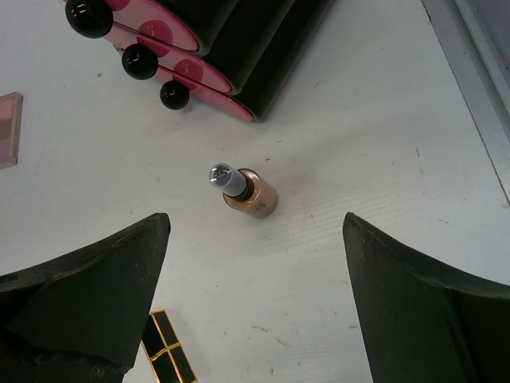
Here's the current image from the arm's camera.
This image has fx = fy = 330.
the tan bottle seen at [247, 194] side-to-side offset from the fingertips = left by 0.012 meters
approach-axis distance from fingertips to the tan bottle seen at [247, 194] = 0.083 meters
